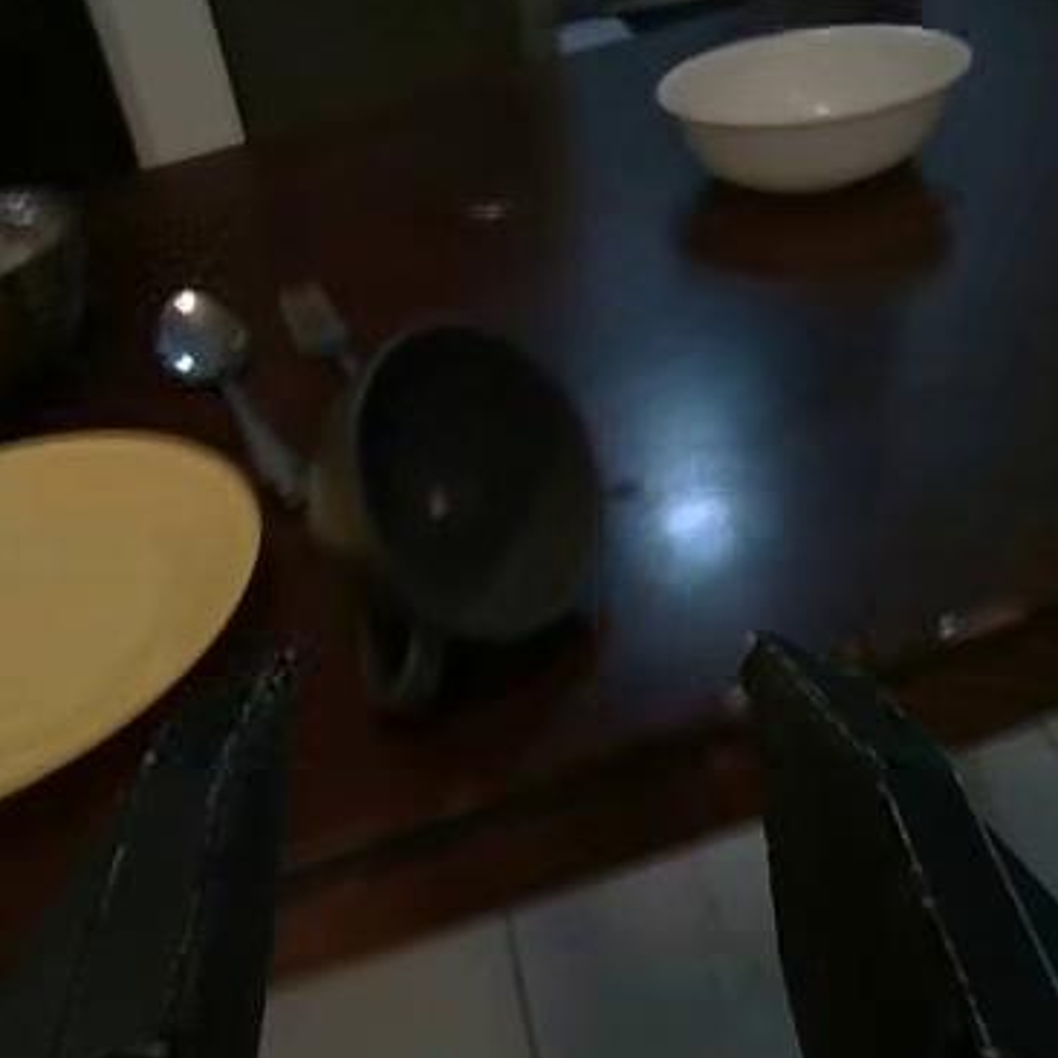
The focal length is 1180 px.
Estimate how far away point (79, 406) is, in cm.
52.6
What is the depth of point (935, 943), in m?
0.07
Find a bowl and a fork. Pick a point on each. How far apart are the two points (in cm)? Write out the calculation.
Bowl: at (813, 134), depth ≈ 54.6 cm
Fork: at (319, 333), depth ≈ 52.8 cm
Offset in the image plane ≈ 24.8 cm
Depth offset = 54.6 - 52.8 = 1.8 cm
Total distance = √(offset in the image plane² + depth offset²) = √(24.8² + 1.8²) = 24.9 cm
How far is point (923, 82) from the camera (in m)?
0.59
